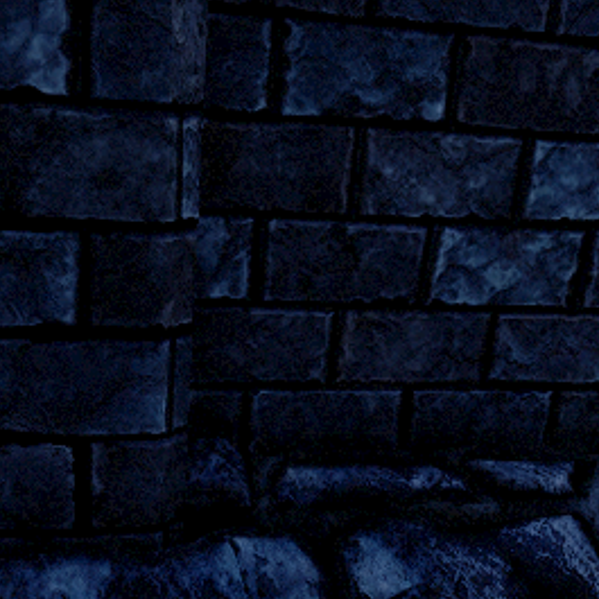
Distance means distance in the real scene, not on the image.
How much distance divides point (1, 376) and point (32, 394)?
6 centimetres

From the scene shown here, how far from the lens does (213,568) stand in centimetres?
129

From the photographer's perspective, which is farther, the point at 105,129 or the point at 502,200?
the point at 502,200

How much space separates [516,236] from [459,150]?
0.24m

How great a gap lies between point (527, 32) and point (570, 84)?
0.48 feet

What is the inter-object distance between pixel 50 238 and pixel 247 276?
0.50 m

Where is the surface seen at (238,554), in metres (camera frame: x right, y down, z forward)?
(-0.12, 0.48, 1.31)

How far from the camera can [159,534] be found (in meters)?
1.30

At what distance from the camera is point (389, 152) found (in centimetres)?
157

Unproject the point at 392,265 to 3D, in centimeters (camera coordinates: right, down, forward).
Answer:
(19, -7, 162)

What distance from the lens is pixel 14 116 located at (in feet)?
3.57

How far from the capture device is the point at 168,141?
1160 millimetres

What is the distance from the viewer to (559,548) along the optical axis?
5.15 ft

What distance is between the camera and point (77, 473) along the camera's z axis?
123cm

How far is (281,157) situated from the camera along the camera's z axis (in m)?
1.51

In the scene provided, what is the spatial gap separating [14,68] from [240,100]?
50 centimetres

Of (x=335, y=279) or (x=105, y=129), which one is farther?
(x=335, y=279)

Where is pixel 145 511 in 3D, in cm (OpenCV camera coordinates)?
(-29, 39, 128)

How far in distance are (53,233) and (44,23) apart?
0.31 m

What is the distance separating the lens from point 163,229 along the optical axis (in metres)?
1.18
